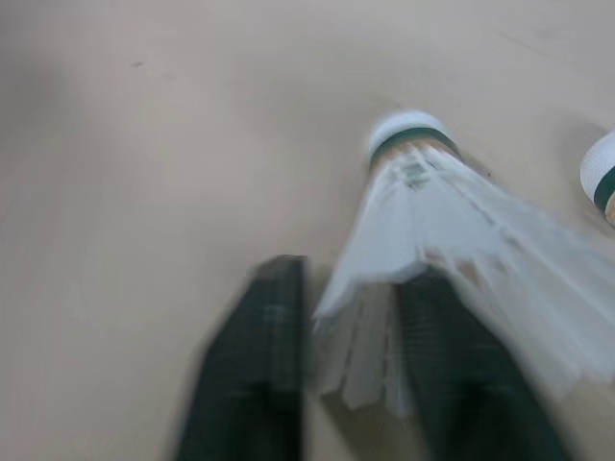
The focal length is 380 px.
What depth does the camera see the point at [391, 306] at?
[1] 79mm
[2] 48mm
[1] 79mm
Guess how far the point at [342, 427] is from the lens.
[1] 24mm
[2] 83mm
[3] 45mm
[2] 83mm
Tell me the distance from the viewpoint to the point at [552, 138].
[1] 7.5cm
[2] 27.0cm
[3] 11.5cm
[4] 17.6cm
[3] 11.5cm
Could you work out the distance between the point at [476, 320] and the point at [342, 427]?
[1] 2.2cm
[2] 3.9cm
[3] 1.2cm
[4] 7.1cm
[2] 3.9cm
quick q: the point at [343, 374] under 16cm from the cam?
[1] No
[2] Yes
[2] Yes
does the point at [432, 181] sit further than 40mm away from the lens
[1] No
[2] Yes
[2] Yes
